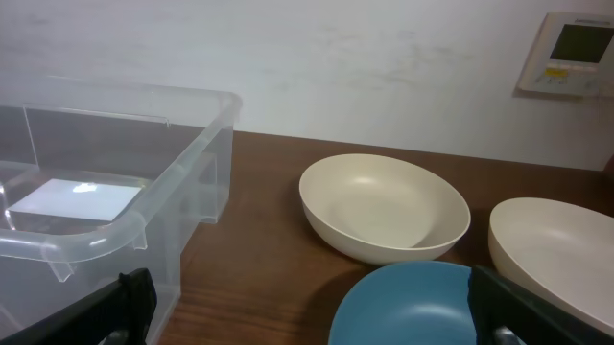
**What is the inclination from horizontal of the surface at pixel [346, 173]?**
58°

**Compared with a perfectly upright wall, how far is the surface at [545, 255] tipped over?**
81°

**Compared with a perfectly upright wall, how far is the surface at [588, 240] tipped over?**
38°

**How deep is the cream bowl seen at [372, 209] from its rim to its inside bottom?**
4.8 cm

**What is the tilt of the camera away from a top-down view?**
60°

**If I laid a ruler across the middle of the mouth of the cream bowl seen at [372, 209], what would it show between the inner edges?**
18.8 cm

